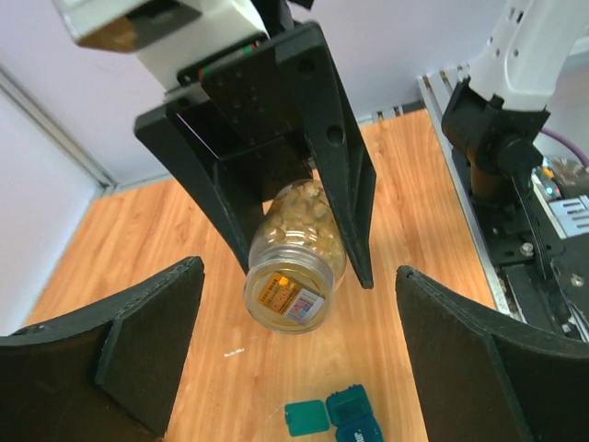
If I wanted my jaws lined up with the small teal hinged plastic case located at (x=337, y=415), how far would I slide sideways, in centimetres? 3.5 centimetres to the right
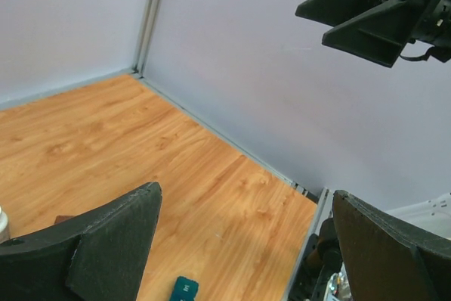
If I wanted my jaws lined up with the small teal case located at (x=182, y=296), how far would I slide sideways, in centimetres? 10.5 centimetres to the left
